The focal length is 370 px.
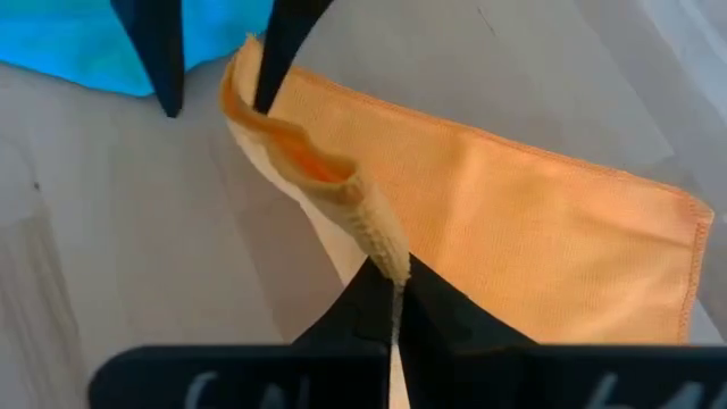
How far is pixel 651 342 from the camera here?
21.3 centimetres

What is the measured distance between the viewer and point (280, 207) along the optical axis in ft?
0.716

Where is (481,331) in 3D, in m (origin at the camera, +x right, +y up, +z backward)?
(0.020, -0.021, -0.061)

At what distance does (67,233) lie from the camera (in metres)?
0.205

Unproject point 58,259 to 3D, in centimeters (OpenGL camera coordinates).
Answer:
(-16.7, -3.1, -20.1)

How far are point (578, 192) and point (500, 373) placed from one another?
228 millimetres

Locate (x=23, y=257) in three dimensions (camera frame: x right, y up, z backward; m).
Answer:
(-0.185, -0.029, -0.200)

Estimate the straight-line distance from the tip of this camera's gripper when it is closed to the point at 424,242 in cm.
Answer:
11.2

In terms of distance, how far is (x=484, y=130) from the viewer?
242mm

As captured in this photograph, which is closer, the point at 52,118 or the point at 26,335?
the point at 26,335

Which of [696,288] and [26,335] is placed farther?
[696,288]

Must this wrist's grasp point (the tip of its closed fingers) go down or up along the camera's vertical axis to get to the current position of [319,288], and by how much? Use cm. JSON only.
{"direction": "down", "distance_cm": 2.9}

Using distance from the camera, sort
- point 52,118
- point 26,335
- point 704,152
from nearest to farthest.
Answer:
point 26,335 → point 52,118 → point 704,152

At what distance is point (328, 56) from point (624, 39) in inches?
8.63

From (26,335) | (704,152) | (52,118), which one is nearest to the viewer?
(26,335)

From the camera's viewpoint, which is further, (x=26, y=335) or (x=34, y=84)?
(x=34, y=84)

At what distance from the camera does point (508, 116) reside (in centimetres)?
24.6

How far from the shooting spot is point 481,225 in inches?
8.84

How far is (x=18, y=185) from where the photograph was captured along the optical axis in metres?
0.210

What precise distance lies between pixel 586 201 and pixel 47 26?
35.4 cm

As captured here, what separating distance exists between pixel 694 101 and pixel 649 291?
14.6 cm

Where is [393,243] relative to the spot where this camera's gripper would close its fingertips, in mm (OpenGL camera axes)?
(-2, 8, 10)

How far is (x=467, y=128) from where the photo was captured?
0.790 feet

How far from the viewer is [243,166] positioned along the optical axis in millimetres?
223

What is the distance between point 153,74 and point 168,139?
91 millimetres

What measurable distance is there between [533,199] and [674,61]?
0.163 m

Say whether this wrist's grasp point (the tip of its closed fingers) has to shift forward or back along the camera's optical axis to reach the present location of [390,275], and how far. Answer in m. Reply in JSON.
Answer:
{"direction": "back", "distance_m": 0.024}
